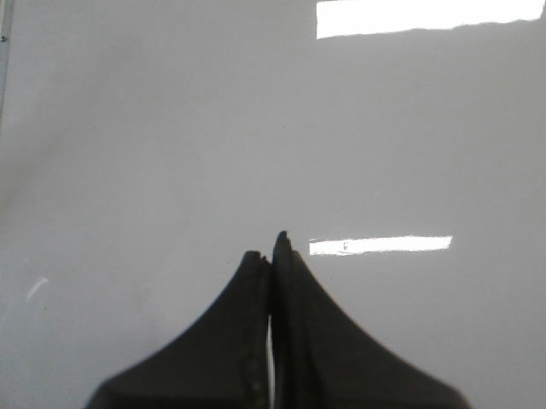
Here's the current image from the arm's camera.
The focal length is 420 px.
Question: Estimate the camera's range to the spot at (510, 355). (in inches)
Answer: 13.7

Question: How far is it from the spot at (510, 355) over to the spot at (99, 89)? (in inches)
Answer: 17.3

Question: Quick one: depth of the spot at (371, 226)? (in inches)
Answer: 14.8

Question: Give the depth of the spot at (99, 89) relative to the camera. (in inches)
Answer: 16.3

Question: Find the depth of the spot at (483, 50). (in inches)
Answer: 16.3

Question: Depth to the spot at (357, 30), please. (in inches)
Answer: 16.6

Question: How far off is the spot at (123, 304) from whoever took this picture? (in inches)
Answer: 14.4

